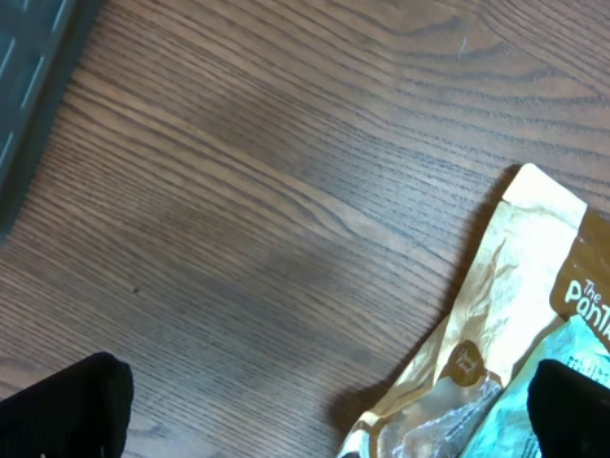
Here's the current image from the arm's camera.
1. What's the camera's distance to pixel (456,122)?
23.3 centimeters.
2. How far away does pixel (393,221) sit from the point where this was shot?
23.7 centimeters.
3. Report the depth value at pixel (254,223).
23.9 centimeters.
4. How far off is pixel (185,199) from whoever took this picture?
23.8 centimeters.
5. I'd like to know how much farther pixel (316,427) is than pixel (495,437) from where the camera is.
3.5 centimeters.
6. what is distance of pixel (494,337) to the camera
20.7 centimeters.
